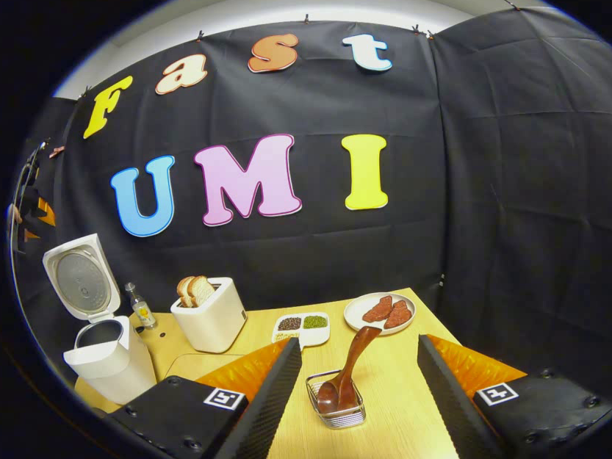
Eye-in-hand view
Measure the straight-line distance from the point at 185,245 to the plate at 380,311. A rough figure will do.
roughly 713 millimetres

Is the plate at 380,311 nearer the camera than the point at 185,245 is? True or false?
true

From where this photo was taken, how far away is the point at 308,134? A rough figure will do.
roughly 767 millimetres

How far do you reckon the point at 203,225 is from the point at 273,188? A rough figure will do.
roughly 291 millimetres

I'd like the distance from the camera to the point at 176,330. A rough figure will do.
roughly 646 millimetres

